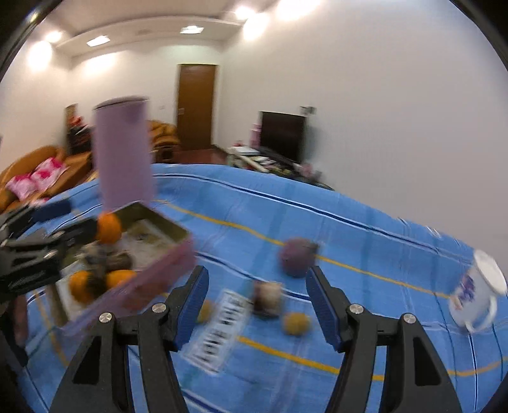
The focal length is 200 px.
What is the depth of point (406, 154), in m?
0.908
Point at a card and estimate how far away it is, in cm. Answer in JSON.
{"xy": [219, 330], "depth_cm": 16.7}
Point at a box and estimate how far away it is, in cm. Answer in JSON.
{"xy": [165, 229], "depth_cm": 27.0}
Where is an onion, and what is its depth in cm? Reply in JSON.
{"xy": [297, 259], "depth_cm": 22.7}
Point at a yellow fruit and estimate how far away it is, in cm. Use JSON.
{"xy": [296, 323], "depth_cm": 16.7}
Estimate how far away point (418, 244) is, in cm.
25.1
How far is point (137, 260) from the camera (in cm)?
22.9
